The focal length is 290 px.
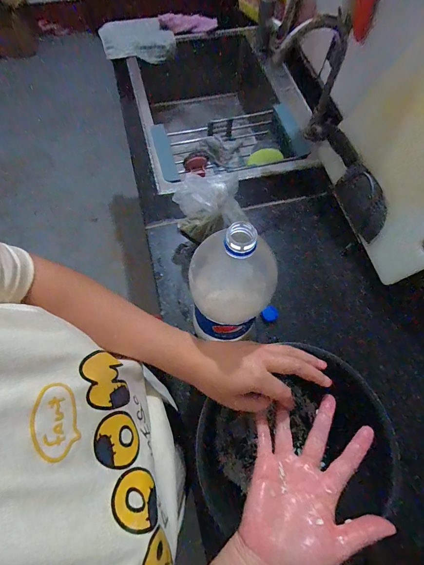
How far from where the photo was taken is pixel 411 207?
510 millimetres

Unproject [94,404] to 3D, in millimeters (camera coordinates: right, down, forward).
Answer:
(-92, 95, 226)

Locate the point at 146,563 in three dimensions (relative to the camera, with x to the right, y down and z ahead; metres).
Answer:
(-0.044, 0.189, 0.195)

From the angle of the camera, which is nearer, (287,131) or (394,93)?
(394,93)

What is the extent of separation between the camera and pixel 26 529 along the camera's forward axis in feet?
0.518

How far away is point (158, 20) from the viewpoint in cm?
83.5

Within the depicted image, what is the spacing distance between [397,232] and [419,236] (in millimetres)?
36

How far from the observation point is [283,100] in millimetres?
827

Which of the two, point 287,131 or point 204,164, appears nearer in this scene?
point 204,164

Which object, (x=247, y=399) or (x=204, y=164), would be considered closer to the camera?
(x=247, y=399)

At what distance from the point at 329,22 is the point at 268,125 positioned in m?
0.255

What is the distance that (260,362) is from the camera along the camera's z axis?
0.323m

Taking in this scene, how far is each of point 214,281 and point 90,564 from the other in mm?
304

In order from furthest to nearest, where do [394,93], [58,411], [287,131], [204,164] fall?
1. [287,131]
2. [204,164]
3. [394,93]
4. [58,411]

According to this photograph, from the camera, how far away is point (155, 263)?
2.015 ft

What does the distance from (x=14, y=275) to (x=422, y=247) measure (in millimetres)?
580

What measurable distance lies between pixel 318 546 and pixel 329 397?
0.139m

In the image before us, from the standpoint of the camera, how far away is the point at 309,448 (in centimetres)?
32.4

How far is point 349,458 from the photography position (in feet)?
1.021

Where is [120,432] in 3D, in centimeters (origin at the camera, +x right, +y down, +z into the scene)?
(-7.6, 12.4, 24.1)

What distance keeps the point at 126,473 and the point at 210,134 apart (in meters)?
0.808

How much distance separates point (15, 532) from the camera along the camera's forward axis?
15.4 centimetres

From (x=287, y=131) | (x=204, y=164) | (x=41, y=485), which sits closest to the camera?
(x=41, y=485)
